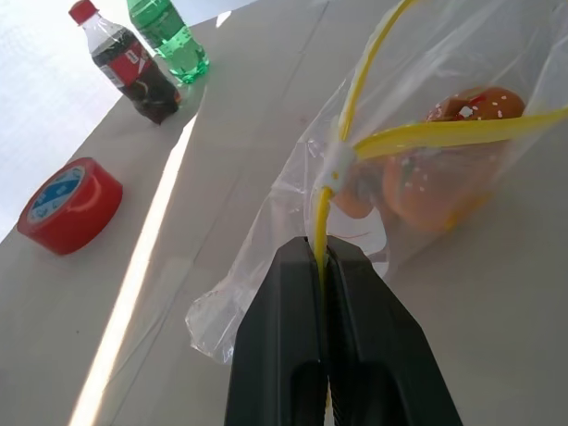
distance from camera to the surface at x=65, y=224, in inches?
15.5 in
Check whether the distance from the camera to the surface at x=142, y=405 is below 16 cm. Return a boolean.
false
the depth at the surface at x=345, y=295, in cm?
6.9 cm
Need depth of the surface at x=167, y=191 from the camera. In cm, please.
39.3 cm
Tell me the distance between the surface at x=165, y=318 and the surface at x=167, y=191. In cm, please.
15.9 cm
